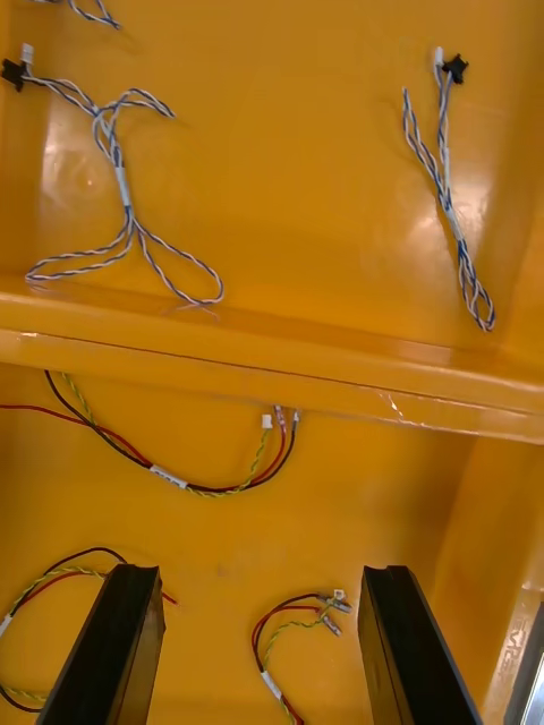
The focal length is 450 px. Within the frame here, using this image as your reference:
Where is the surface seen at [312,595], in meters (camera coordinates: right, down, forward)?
(0.033, 0.154, 0.294)

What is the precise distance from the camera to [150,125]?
236 millimetres

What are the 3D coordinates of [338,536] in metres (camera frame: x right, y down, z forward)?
(0.049, 0.113, 0.289)

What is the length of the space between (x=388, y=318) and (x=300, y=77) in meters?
0.140

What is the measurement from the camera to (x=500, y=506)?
0.257 metres

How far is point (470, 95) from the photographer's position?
0.245 metres

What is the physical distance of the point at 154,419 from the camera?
26.7cm

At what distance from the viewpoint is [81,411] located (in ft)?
0.860

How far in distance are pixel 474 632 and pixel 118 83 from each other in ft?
1.204

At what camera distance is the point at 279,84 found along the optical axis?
23.7 centimetres

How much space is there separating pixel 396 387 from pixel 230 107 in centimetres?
17.1

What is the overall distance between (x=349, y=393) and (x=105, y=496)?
16.6 cm

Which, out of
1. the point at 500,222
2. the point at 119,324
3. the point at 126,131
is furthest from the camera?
the point at 500,222

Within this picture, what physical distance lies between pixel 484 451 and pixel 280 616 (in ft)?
0.562

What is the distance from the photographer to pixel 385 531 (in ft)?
0.956

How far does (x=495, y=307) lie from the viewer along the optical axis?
0.267 metres

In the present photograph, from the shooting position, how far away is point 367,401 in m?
0.207

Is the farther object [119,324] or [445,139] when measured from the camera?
[445,139]

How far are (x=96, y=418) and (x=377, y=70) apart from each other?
251 millimetres

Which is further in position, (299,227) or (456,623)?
(456,623)

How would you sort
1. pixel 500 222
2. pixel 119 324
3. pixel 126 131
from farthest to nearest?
pixel 500 222 > pixel 126 131 > pixel 119 324

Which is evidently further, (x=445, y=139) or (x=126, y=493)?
(x=126, y=493)

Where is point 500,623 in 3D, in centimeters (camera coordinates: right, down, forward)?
(13.1, 14.4, 24.3)
